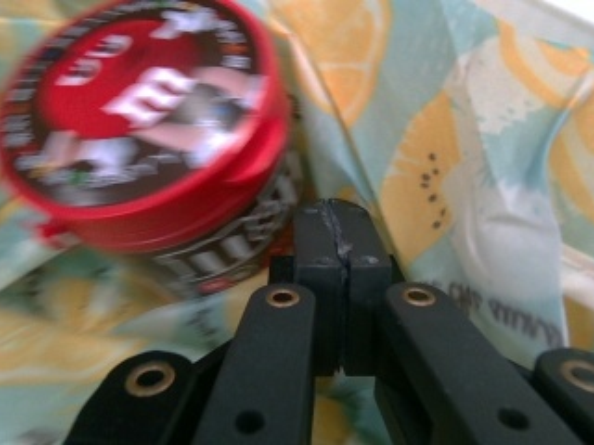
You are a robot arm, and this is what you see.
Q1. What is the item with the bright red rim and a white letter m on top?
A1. It looks like a round M&M's candy container with a lid.

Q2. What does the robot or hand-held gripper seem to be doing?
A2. It seems to be moving near a round container on a patterned cloth, with its jaws closed.

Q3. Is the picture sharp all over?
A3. No, the container and parts of the cloth are blurred, while the gripper looks clearer.

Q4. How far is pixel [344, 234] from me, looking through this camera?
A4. about 88 millimetres

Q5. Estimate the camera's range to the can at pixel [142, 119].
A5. about 79 millimetres

